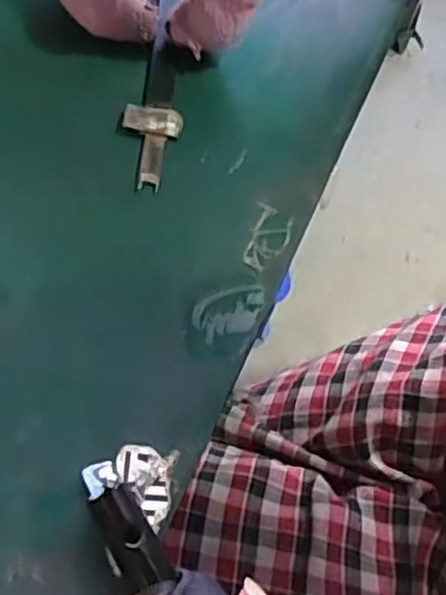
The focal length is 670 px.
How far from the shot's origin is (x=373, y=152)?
1081mm

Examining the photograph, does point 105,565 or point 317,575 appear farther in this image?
point 317,575

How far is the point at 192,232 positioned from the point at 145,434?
84 millimetres

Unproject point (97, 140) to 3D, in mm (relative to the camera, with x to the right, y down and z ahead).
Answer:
(-55, -69, 293)

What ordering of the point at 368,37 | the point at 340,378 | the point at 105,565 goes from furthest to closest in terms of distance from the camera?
the point at 340,378 > the point at 368,37 > the point at 105,565

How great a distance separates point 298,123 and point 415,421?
0.189 meters

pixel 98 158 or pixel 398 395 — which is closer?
pixel 98 158

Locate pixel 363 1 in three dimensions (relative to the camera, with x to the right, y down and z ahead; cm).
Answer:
(6.8, -14.4, 31.9)

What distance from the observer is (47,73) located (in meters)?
0.302

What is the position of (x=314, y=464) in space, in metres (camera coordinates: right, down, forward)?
(0.054, 0.098, 0.404)

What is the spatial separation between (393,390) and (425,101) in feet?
2.784

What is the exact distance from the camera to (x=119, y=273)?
27.4cm

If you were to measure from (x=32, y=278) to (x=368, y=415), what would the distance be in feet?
0.698

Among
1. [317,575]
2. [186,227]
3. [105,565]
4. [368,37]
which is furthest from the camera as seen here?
[317,575]

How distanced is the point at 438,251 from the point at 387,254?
0.286 ft

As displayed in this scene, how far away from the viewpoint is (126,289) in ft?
0.892

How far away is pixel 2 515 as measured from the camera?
0.249 meters

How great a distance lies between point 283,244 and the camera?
0.920ft

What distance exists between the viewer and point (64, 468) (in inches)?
9.96

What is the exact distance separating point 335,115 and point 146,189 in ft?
0.298

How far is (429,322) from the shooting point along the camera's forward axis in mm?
430

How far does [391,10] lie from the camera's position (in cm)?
31.5

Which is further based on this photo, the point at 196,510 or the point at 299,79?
the point at 196,510
